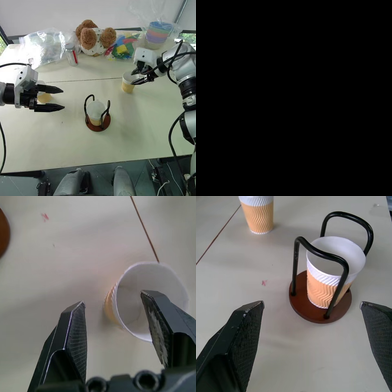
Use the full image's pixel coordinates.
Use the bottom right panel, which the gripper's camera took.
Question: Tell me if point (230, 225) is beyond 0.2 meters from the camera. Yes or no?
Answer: Yes.

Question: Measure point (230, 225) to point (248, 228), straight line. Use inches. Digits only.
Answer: 1.7

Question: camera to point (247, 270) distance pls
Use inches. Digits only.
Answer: 11.6

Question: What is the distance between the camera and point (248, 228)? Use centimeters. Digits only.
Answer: 35.8

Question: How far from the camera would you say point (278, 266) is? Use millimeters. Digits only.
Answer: 303

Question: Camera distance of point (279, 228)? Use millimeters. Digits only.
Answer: 362

